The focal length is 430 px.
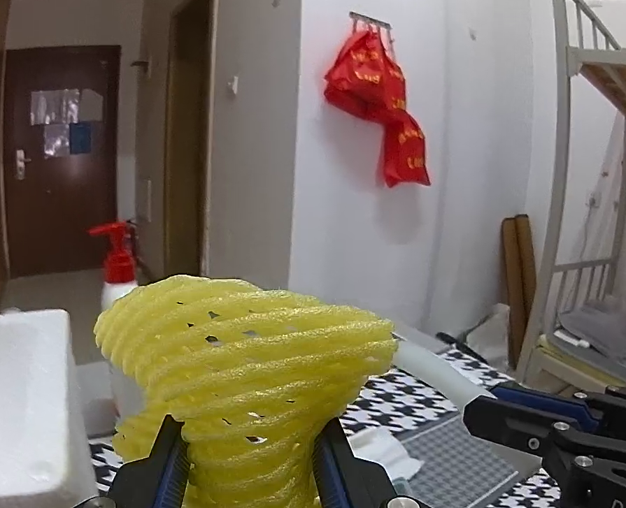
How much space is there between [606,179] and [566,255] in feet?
1.62

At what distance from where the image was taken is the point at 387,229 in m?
1.74

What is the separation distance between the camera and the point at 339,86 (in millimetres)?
1374

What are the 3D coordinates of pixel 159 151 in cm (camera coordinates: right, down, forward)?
(-104.3, -74.0, 282.7)

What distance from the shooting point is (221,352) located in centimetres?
9.1

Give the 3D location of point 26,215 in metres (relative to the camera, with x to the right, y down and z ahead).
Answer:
(-2.406, -0.410, 3.088)

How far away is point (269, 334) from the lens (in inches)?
3.67

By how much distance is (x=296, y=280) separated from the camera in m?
1.55

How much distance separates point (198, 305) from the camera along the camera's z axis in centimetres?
9.6

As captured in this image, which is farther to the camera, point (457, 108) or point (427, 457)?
point (457, 108)

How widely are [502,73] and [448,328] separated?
4.571ft

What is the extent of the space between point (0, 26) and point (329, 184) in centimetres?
295.0

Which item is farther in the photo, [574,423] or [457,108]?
[457,108]

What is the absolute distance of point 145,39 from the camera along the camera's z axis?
3161 millimetres

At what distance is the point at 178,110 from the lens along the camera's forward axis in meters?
2.60

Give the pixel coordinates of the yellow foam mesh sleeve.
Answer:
(246, 387)

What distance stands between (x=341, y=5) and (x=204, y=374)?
5.358 feet

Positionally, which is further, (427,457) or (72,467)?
(427,457)
